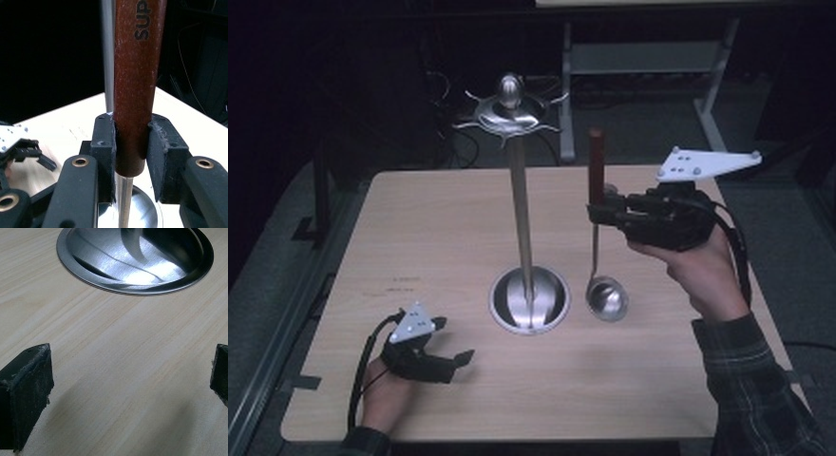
**Question:** What's the depth of the spot at (128, 72) in this frame? A rough figure will do.
**Answer:** From the lens, the spot at (128, 72) is about 8 centimeters away.

**Question:** Could you tell me how far apart the spot at (128, 72) and the spot at (222, 114) really are? A rough figure will do.
**Answer:** The 3D distance between the spot at (128, 72) and the spot at (222, 114) comes to 157 centimeters.

**Question:** The spot at (76, 90) and the handle at (137, 81): which one is nearer to the camera?
**Answer:** Depth-wise, of the spot at (76, 90) and the handle at (137, 81), the nearer is the handle at (137, 81).

**Question:** Depth of the spot at (66, 112) from the viewer? A rough figure will do.
**Answer:** The z-distance from the camera to the spot at (66, 112) is 60 centimeters.

**Question:** How much further away from here is the spot at (196, 53) than the spot at (167, 145)? A rough figure will do.
**Answer:** The difference in camera distance, the spot at (196, 53) minus the spot at (167, 145), is 135 centimeters.

